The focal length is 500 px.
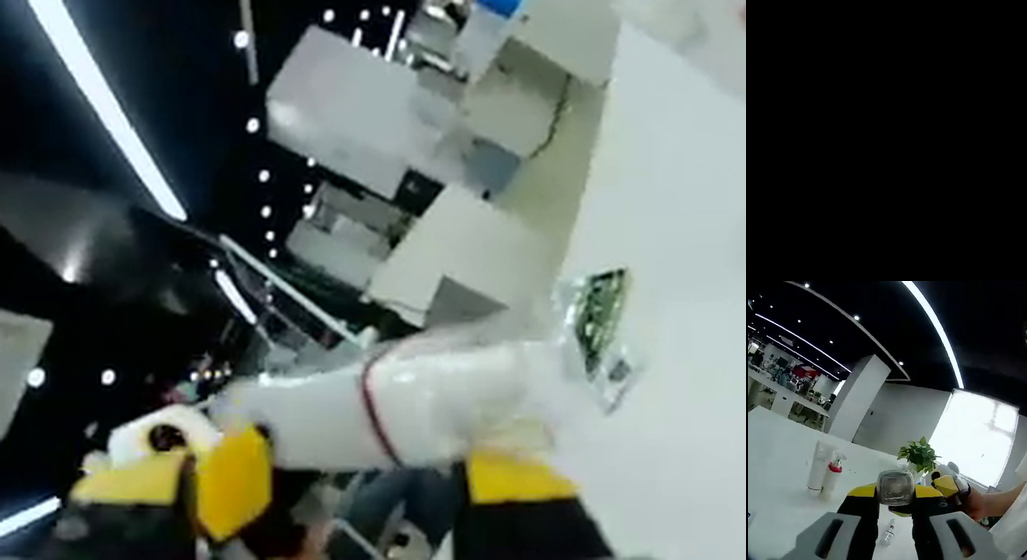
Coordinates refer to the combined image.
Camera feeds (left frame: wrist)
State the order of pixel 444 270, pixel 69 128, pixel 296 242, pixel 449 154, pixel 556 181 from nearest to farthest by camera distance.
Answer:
pixel 444 270 → pixel 69 128 → pixel 556 181 → pixel 449 154 → pixel 296 242

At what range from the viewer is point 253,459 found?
0.15 m

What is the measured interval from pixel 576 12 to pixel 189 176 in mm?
3505

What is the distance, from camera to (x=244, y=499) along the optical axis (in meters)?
0.15

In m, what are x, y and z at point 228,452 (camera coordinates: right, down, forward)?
(-0.044, 0.055, 0.143)

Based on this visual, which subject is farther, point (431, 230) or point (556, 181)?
point (556, 181)

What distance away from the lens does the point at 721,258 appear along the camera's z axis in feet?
1.02

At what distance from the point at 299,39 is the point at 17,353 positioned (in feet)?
13.33

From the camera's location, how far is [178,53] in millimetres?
3079

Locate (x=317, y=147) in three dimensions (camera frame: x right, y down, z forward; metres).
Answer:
(-0.569, -1.377, 5.008)

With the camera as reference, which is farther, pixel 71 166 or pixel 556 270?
pixel 71 166

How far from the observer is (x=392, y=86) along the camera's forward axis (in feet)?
15.25

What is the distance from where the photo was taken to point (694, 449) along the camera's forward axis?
25.8cm

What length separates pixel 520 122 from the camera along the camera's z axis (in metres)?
3.50

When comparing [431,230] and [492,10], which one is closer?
[431,230]

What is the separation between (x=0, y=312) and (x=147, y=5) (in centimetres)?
202.8

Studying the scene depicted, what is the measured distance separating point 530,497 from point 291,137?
5281mm

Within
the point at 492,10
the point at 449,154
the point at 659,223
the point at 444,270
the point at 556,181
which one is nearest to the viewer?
the point at 659,223

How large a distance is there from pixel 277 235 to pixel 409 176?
2021 mm

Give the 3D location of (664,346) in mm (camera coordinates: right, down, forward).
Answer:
(234, 57, 345)

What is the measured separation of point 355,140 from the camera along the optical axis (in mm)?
4612

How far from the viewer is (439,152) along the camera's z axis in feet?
14.97

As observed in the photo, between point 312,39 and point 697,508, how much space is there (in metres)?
5.26
